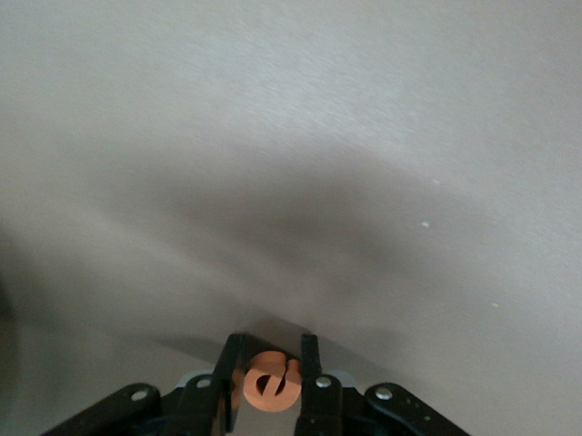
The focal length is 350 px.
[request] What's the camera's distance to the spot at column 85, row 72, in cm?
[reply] 14
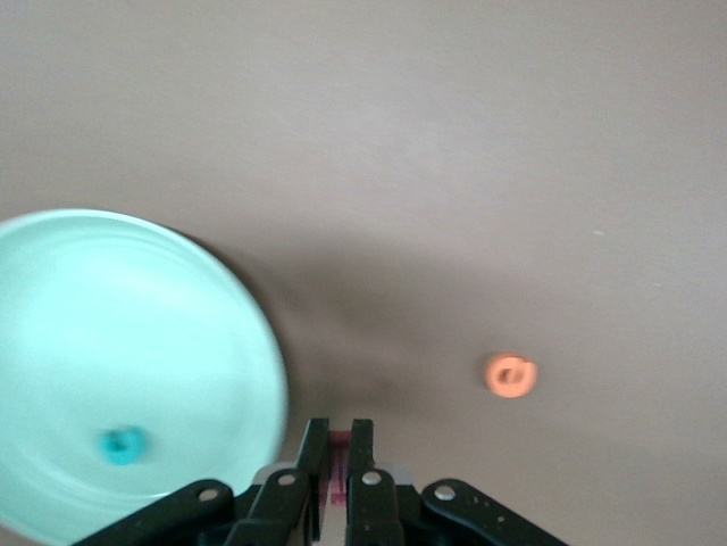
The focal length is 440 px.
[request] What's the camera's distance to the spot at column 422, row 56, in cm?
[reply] 23
